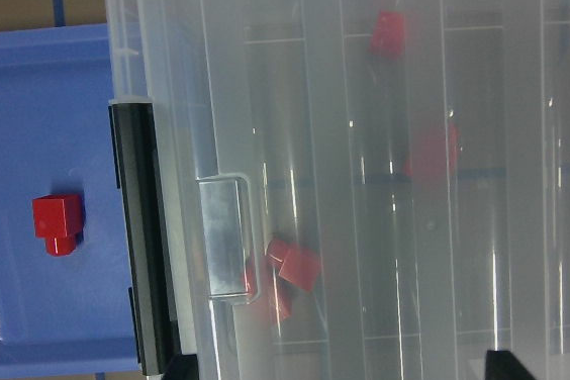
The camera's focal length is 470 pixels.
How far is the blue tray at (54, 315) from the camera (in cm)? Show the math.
Physical size ≈ 33.3 cm
Edge pixels: (32, 30), (57, 374)
Size in pixels = sqrt((57 - 32)^2 + (374 - 30)^2) = 345 px
Distance from the camera = focal length * physical size / size in pixels = 470 * 33.3 / 345 = 45.4 cm
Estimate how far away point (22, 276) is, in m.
0.48
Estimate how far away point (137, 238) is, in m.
0.28
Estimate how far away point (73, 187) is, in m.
0.47
